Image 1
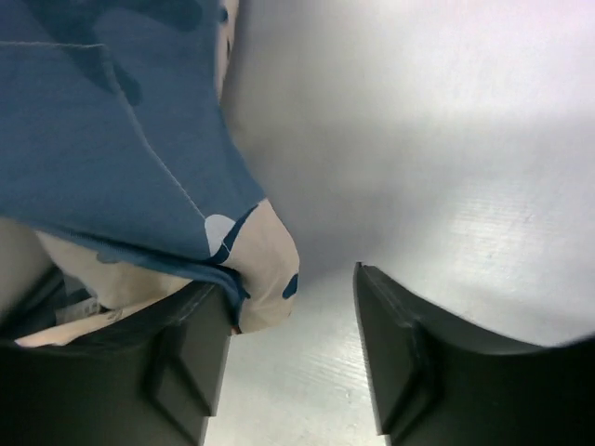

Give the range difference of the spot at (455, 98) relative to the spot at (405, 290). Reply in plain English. It's 0.156 m farther away.
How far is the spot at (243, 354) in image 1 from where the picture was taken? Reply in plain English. 0.367 m or so.
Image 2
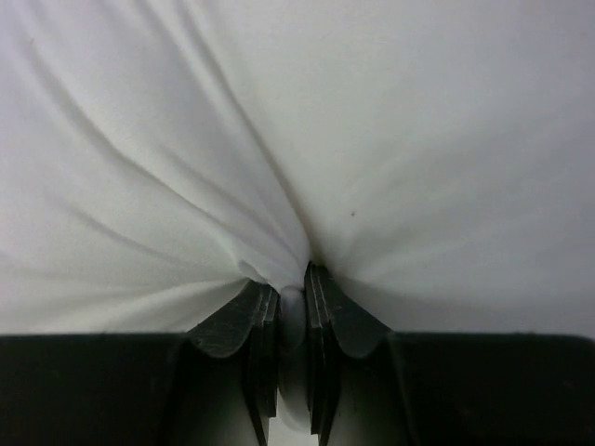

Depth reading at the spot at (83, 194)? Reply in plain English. It's about 0.152 m away.
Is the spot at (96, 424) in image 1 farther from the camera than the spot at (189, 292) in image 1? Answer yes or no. No
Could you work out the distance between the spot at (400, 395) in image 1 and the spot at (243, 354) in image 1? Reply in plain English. The distance is about 0.299 m.
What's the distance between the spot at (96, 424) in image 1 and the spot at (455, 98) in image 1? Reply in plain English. Around 0.288 m, point to point.
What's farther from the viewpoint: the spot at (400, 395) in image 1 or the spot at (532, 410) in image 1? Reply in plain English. The spot at (400, 395) in image 1 is deeper.
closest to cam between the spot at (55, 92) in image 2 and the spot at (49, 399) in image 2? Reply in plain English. Closer: the spot at (49, 399) in image 2
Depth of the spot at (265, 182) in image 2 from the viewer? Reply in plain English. Approximately 0.142 m.
